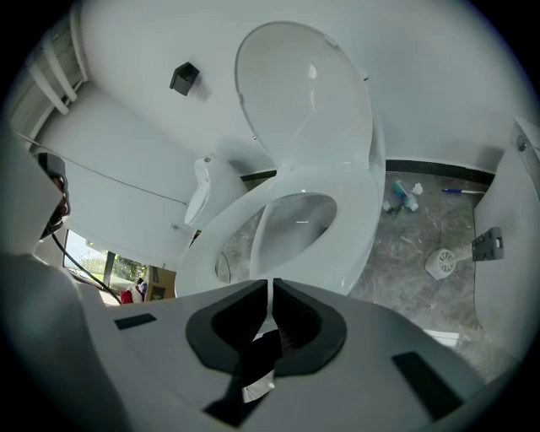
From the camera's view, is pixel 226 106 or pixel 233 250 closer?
pixel 226 106

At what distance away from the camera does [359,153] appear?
0.269 meters

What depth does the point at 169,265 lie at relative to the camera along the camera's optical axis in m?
1.373

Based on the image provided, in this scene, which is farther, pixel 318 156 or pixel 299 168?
pixel 299 168

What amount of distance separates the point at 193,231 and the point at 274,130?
1.658 metres

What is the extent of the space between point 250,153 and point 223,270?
1052mm

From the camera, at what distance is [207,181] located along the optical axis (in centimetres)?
100.8

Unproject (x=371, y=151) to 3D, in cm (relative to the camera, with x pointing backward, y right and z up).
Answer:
(-24.5, 25.1, 16.1)

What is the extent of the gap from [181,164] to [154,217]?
0.723 meters

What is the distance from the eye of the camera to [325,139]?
30.5 centimetres

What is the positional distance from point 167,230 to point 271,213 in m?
1.580

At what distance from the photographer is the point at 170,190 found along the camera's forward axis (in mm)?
1293

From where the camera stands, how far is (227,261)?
3.521 feet

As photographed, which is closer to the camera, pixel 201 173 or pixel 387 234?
pixel 387 234

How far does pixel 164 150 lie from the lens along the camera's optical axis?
3.804 feet

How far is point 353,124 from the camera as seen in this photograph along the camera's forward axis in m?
0.226

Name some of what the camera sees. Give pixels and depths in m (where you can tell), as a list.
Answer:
- bowl (295, 222): 0.456 m
- toilet seat (354, 245)

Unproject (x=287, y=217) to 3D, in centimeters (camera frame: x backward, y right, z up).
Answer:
(-44.0, 6.1, -0.2)
